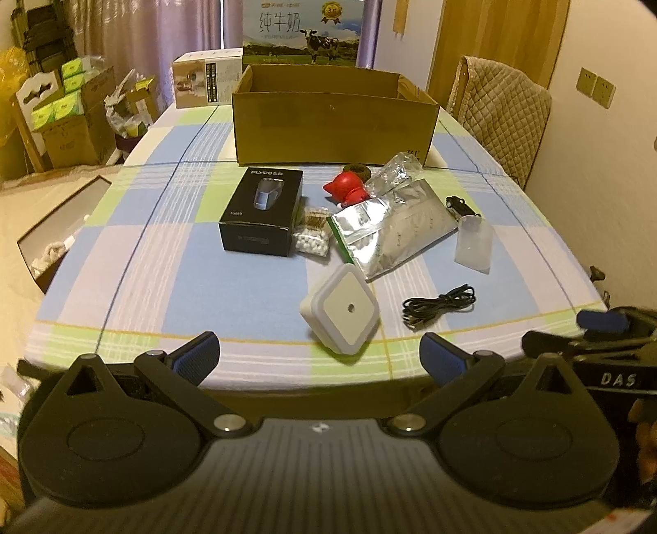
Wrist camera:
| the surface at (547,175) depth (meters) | 0.884 |
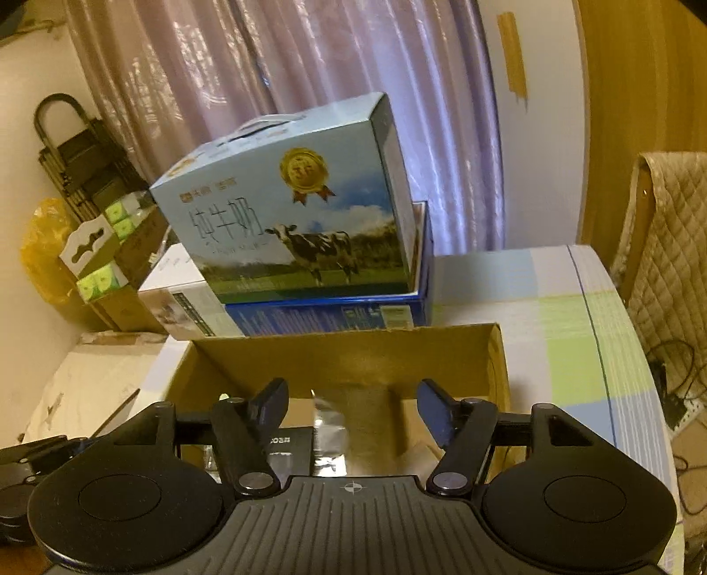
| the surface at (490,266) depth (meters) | 0.496 |
